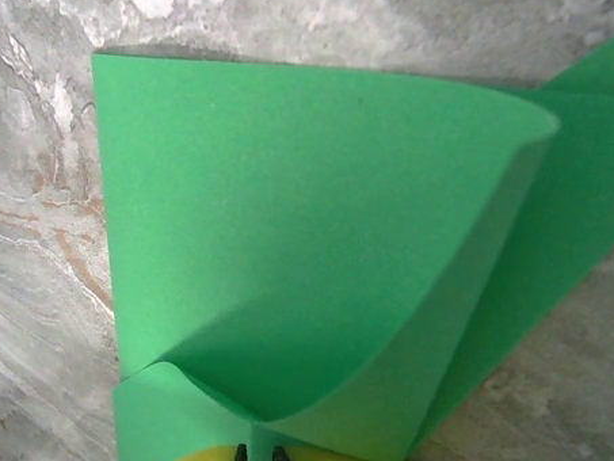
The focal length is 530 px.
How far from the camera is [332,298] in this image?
0.075 metres

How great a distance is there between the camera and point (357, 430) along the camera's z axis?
7.9cm

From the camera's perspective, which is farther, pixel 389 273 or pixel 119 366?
pixel 119 366

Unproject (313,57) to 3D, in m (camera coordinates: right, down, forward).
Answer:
(0.001, -0.021, 0.067)

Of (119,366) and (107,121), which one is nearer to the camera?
(107,121)

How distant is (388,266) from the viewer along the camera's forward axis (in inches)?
2.71

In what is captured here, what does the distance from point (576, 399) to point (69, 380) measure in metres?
0.109

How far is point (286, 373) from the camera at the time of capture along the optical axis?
3.30 inches

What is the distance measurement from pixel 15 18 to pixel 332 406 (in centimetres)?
8.8

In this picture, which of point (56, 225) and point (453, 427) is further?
point (56, 225)

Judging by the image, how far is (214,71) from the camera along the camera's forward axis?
0.074m

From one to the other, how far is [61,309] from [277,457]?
6.2 cm

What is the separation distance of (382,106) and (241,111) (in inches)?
0.80

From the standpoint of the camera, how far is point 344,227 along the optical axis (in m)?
0.071

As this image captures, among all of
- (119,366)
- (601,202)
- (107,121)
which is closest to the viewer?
(601,202)

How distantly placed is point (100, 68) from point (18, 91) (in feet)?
0.088

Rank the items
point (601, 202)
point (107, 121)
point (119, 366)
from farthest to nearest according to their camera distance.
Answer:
point (119, 366) → point (107, 121) → point (601, 202)

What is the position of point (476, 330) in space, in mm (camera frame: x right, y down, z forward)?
(20, 12, 65)

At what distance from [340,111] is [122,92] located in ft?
0.127

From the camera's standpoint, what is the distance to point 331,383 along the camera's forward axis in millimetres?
80

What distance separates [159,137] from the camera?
0.082 metres

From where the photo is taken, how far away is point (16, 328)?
0.129m

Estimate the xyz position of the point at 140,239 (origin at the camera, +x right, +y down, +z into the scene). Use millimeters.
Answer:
(-30, 2, 92)
